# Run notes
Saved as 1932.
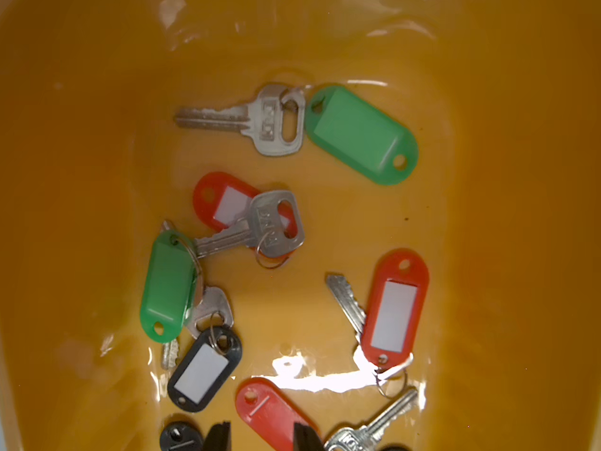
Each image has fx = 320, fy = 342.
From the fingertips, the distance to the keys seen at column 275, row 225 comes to 8 centimeters.
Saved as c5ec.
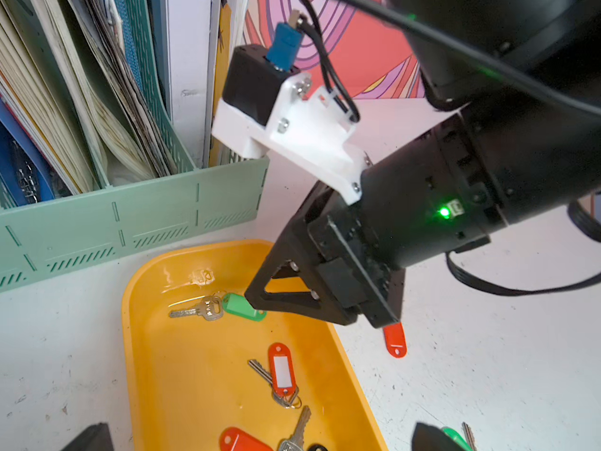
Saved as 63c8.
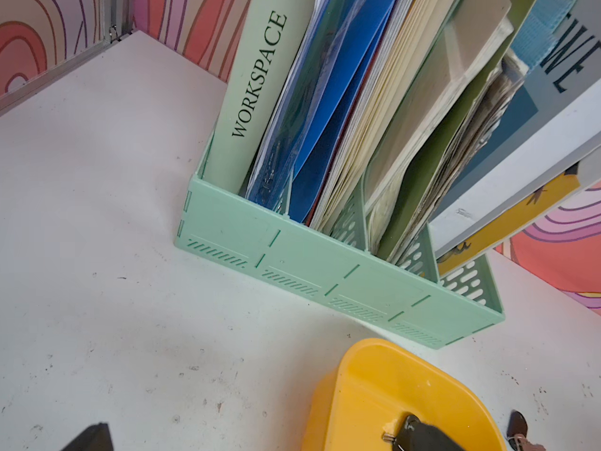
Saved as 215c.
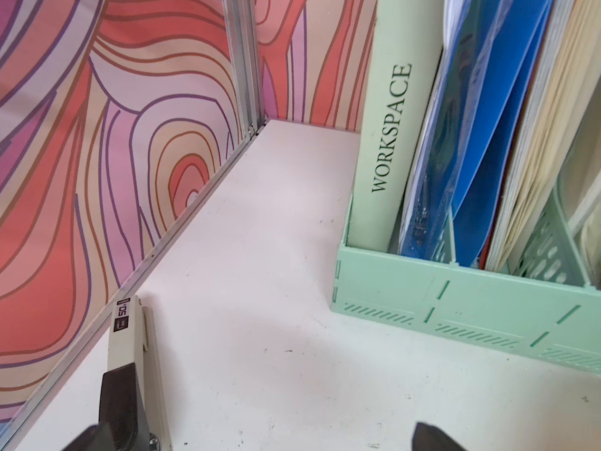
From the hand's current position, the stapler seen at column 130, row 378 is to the left.
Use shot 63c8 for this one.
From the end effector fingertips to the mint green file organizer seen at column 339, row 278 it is 23 centimeters.
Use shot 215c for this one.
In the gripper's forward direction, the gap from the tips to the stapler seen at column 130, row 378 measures 12 centimeters.
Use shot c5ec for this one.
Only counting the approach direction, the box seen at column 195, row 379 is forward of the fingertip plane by 15 centimeters.
